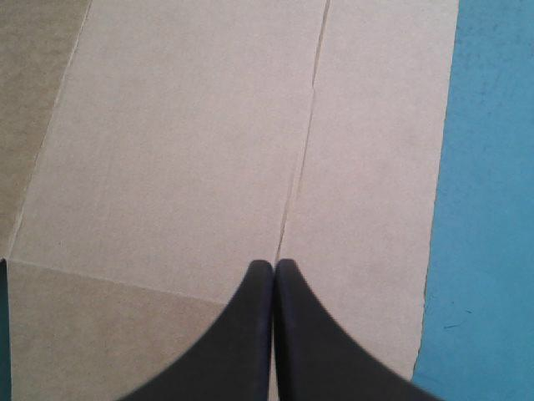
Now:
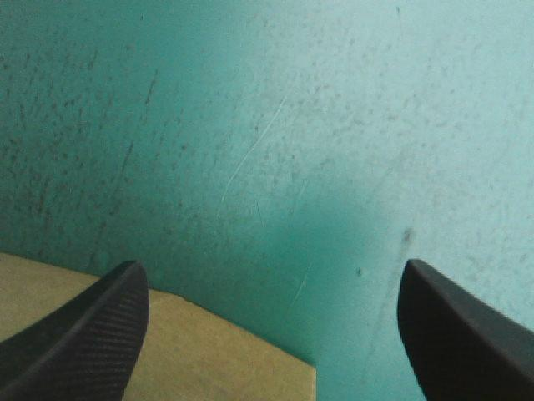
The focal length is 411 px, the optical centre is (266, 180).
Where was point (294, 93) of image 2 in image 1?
out of view
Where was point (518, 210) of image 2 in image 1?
out of view
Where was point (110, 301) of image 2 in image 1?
on the gripper
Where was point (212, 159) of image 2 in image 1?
out of view
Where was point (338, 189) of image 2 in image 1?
out of view
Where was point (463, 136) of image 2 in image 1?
out of view
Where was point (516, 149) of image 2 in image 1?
out of view
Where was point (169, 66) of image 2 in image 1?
out of view
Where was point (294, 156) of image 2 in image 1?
out of view
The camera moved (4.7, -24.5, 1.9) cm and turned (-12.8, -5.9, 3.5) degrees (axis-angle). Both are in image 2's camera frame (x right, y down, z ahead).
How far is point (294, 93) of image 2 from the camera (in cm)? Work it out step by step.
Match in image 1: out of view, so can't triangulate
Depth: about 27.0 cm
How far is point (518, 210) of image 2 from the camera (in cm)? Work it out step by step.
Match in image 1: out of view, so can't triangulate
Depth: about 25.0 cm
